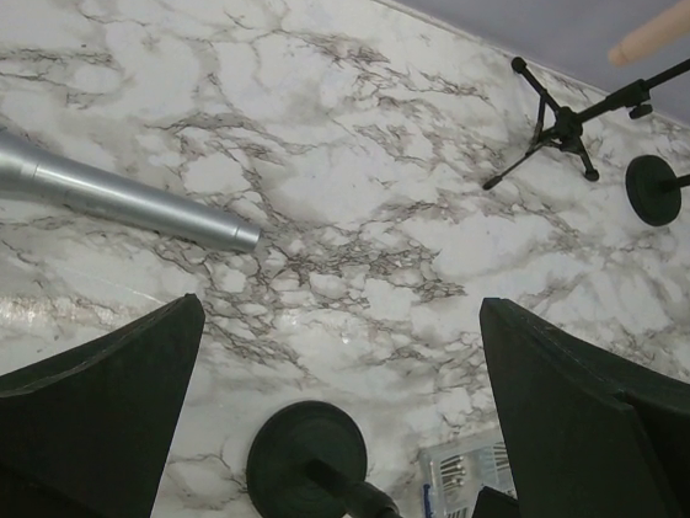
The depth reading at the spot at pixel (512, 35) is 61 centimetres.
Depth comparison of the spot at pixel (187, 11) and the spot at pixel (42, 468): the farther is the spot at pixel (187, 11).
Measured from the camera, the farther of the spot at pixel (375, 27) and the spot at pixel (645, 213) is the spot at pixel (645, 213).
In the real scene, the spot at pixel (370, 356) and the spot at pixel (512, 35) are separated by 45 centimetres, point to point.
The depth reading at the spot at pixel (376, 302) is 49 centimetres.
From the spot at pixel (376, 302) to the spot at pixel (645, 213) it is 46 centimetres.
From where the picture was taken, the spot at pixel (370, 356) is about 48 centimetres away.
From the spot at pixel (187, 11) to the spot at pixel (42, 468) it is 48 centimetres.
